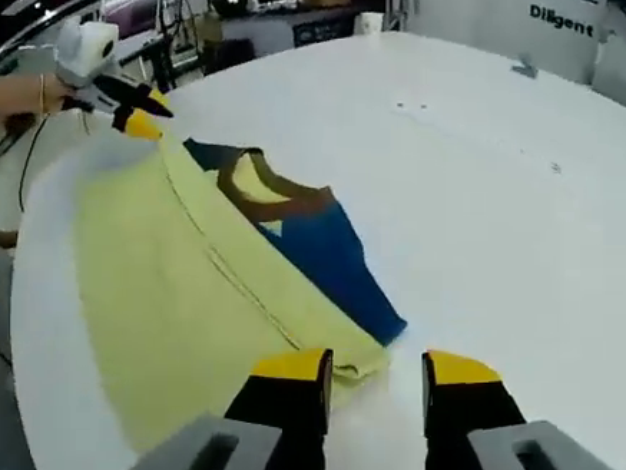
I'm trying to tell which is farther from the camera, the spot at (490, 189) or the spot at (340, 317). Tell me briefly.
The more distant is the spot at (490, 189).

Relative to the camera, is the spot at (340, 334) farther off than the spot at (331, 63)? Write 1 for yes and 0 for no.
0

What's the length of the vector from the spot at (321, 191) to the spot at (331, 63)? Tell me briefly.
About 46.9 centimeters.

Say the depth of the spot at (225, 218). Tell me briefly.
The depth is 26.0 centimeters.

Compare the depth of the spot at (321, 191) and the spot at (368, 27); which is closer to the camera? Tell me briefly.
The spot at (321, 191), I think.

Estimate the distance that separates the spot at (340, 317) and the spot at (225, 218). Tell me briefly.
It's about 13.8 centimeters.

